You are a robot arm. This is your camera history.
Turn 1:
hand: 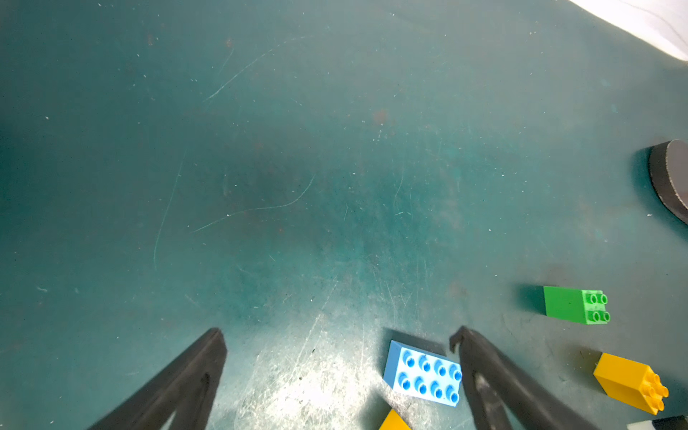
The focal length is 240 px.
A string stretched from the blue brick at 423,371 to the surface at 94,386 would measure 23 cm.
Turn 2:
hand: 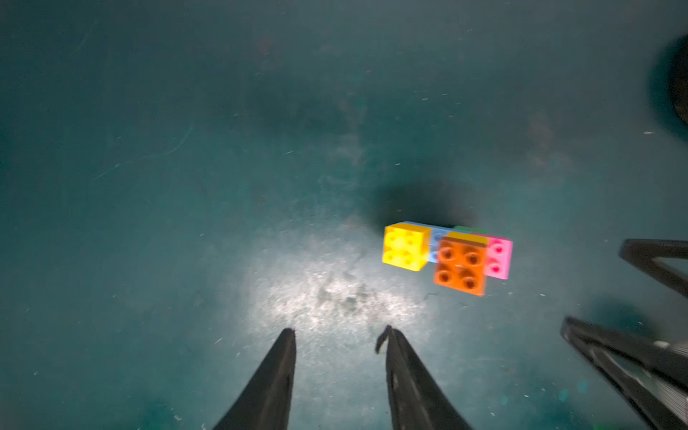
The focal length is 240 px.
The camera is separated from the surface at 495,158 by 27 cm.
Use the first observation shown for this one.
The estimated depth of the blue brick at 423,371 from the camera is 20 cm.
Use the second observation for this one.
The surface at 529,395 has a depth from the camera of 30 cm.
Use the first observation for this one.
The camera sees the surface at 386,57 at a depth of 27 cm.
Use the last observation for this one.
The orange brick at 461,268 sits 17 cm from the camera.
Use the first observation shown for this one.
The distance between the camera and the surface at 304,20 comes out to 25 cm.
